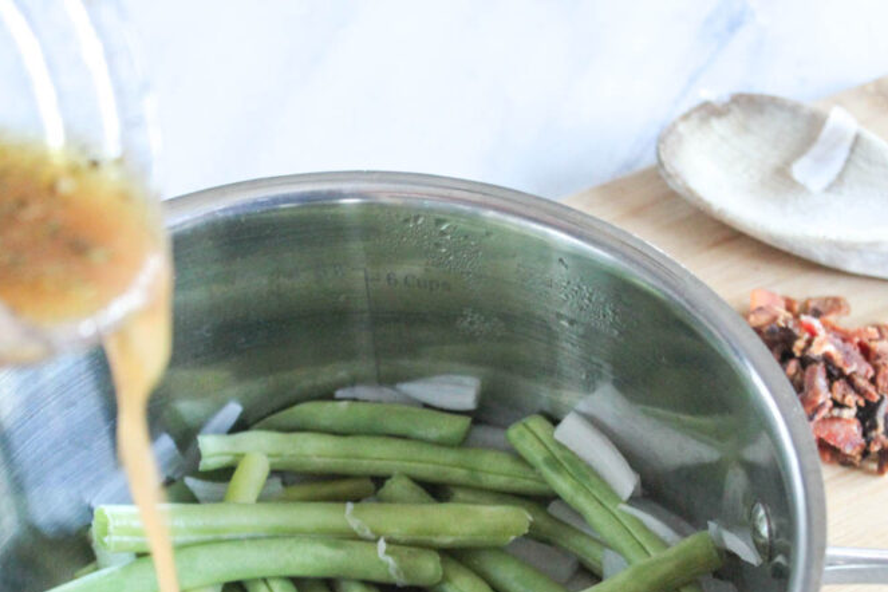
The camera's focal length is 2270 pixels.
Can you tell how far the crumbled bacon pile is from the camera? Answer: 0.444m
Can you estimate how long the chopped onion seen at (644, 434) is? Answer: 0.027m
